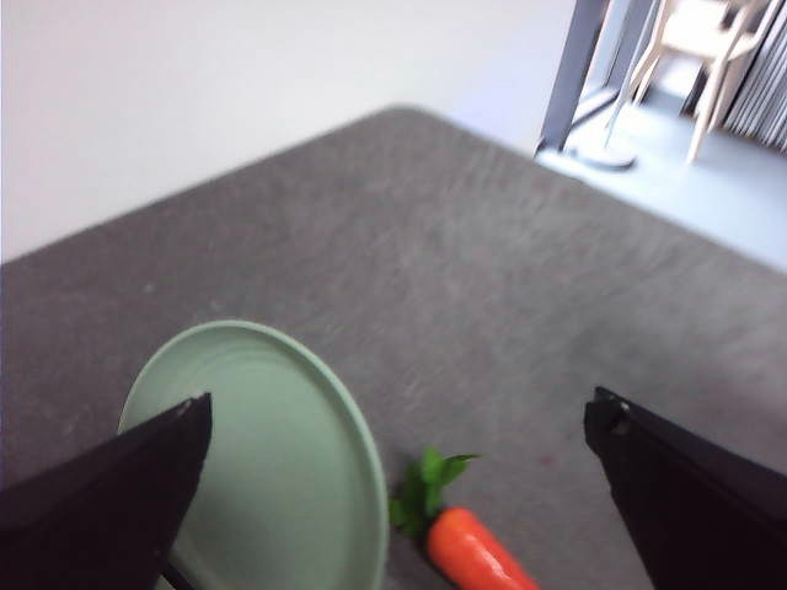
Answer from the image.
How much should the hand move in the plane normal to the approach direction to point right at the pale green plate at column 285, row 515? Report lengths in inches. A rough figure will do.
The gripper should go 3 inches left and 7 inches down.
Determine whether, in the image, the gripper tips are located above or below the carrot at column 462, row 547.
The gripper tips appear above the carrot at column 462, row 547 in the image.
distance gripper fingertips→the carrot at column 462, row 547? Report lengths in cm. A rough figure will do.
The gap is 28 centimeters.
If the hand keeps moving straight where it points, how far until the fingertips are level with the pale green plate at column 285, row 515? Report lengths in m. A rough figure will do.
0.16 meters in the pointing direction.
